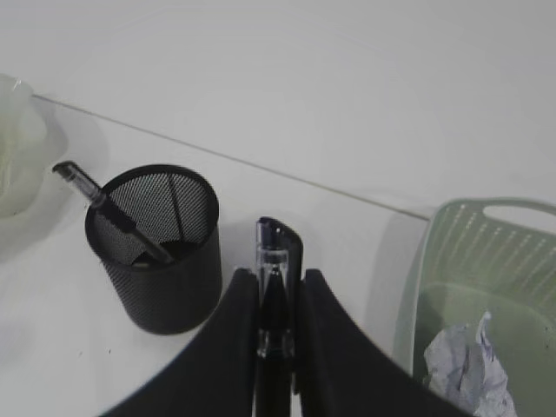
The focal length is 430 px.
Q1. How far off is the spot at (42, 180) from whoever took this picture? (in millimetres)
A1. It's 420 millimetres away.

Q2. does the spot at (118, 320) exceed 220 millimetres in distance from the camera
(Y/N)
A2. Y

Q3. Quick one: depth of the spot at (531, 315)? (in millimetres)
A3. Roughly 345 millimetres.

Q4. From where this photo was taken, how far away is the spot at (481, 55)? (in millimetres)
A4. Roughly 576 millimetres.

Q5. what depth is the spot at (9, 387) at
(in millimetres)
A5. 302 millimetres from the camera.

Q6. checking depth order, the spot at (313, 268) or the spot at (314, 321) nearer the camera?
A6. The spot at (314, 321) is nearer the lens.

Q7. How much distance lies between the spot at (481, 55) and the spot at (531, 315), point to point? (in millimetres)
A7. Straight line: 372 millimetres.

